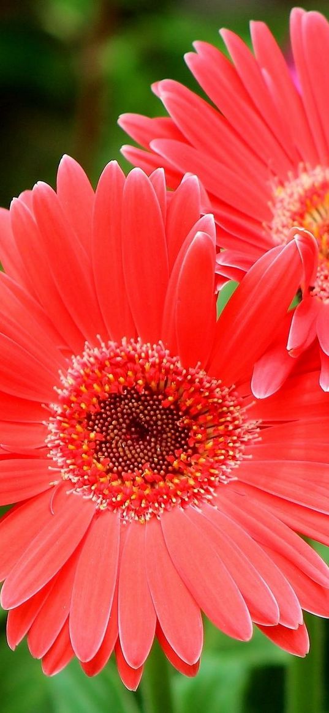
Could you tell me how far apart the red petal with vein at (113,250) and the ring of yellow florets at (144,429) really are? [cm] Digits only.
4.1
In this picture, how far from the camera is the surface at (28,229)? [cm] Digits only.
20.5
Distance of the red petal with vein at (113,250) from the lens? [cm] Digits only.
20.8
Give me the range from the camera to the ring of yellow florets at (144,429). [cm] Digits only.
23.3
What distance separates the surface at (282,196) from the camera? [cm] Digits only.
24.8
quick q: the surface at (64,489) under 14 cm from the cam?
no
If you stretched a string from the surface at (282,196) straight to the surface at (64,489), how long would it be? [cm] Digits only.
7.5
